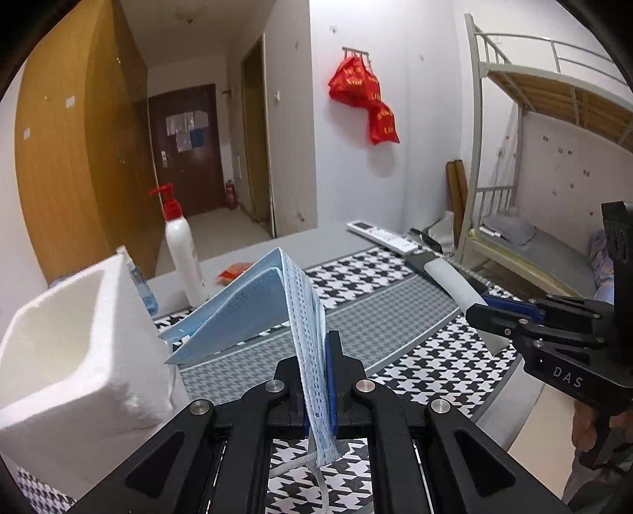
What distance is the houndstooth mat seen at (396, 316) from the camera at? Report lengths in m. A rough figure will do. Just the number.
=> 0.3
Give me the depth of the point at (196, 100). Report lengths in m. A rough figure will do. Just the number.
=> 2.5
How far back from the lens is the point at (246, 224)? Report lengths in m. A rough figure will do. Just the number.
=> 2.8
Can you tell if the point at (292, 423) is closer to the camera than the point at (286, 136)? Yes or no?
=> Yes.
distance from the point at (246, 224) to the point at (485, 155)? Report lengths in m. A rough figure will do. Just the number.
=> 2.7
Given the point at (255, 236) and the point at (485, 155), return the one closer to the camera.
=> point at (485, 155)
